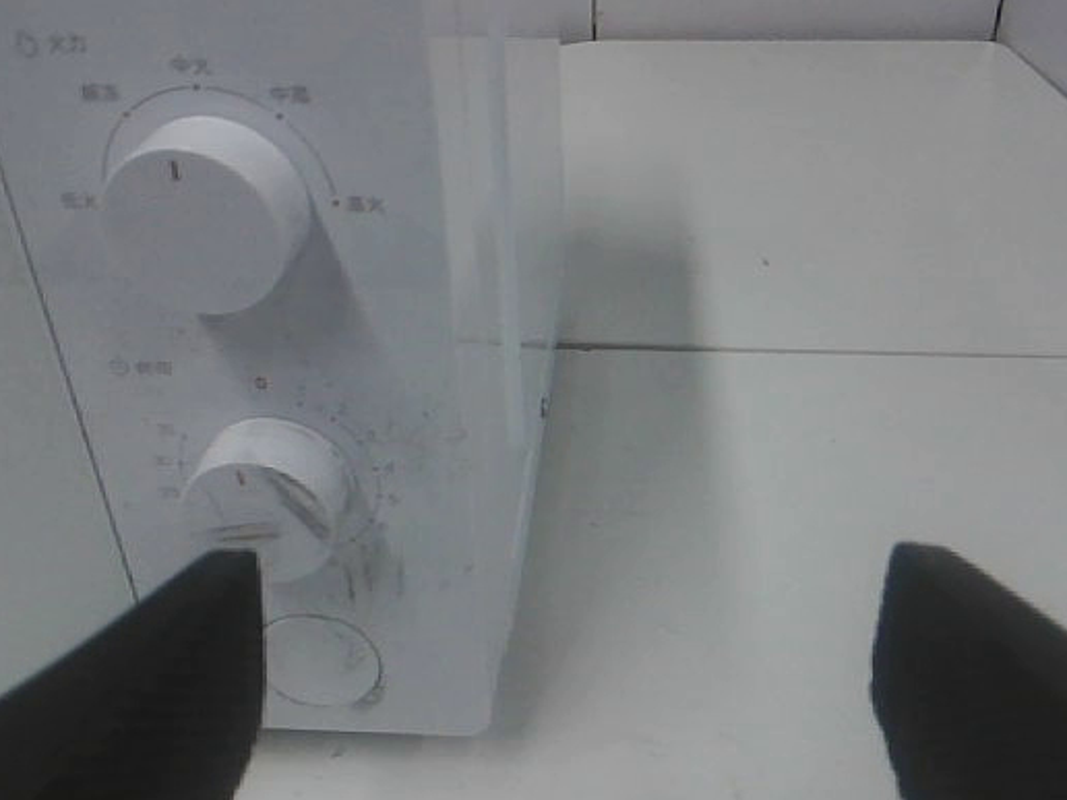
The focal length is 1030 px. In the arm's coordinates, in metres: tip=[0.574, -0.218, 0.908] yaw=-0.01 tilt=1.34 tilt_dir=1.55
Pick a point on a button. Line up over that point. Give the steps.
Button: pixel (325, 664)
Going straight down, the gripper lands: below the picture
Error right in the picture ≈ -0.060 m
Error up in the picture ≈ 0.108 m
Picture right, in the arm's axes = (cos(yaw), sin(yaw)) = (cos(-0.01), sin(-0.01)) = (1.000, -0.010)
Picture up, in the arm's axes = (-sin(yaw), cos(yaw)) = (0.010, 1.000)
Move = error right * picture right + error up * picture up = -0.060 * (1.000, -0.010) + 0.108 * (0.010, 1.000) = (-0.059, 0.109) m
Target = tip + move = (0.574, -0.218) + (-0.059, 0.109) = (0.515, -0.109) m
Distance to move = sqrt((-0.059)^2 + 0.109^2) = 0.124 m
Lined up to begin with (within 0.02 m)? 0.124 >= 0.02, so no
